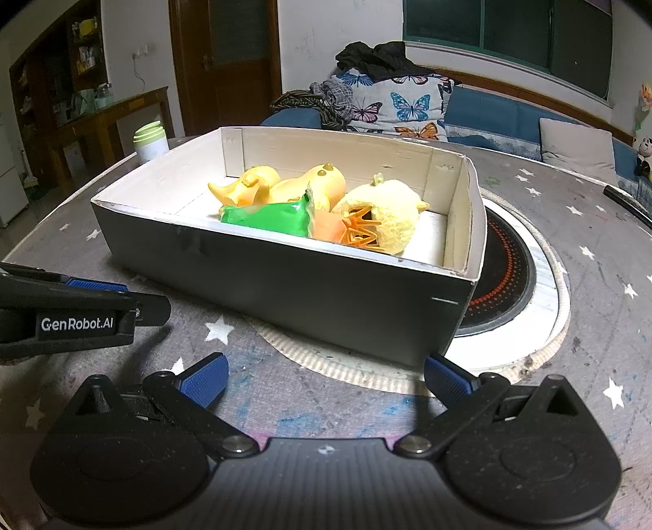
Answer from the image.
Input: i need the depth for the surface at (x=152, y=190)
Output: 250 millimeters
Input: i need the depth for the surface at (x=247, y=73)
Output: 1781 millimeters
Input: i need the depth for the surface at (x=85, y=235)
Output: 289 millimeters
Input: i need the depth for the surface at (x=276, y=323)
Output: 181 millimeters
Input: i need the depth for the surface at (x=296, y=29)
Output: 1408 millimeters
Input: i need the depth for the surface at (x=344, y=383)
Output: 156 millimeters
